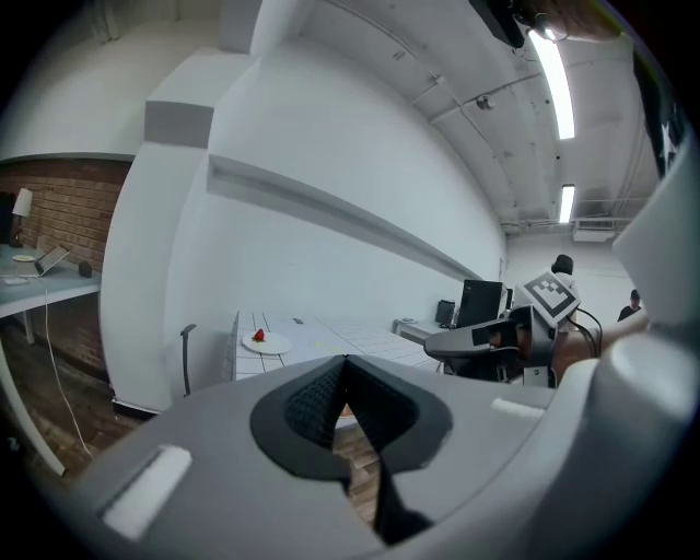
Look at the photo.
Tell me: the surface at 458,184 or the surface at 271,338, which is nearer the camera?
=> the surface at 271,338
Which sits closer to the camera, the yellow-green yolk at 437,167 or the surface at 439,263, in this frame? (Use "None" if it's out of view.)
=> None
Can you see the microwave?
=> nope
